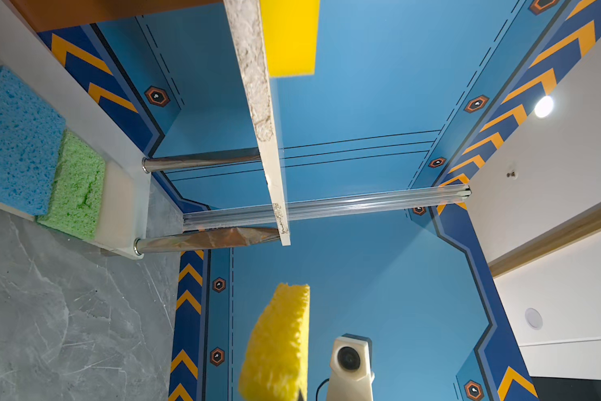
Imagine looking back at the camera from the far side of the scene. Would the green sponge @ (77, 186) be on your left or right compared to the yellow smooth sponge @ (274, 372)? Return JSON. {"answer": "right"}
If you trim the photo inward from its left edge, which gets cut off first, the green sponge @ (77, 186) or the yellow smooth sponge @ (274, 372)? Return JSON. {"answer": "the green sponge"}
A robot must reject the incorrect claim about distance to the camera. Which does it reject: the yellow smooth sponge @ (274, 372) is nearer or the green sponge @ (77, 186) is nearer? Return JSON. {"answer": "the green sponge is nearer"}
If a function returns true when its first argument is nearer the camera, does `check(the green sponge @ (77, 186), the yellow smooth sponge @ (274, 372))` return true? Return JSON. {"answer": "no"}
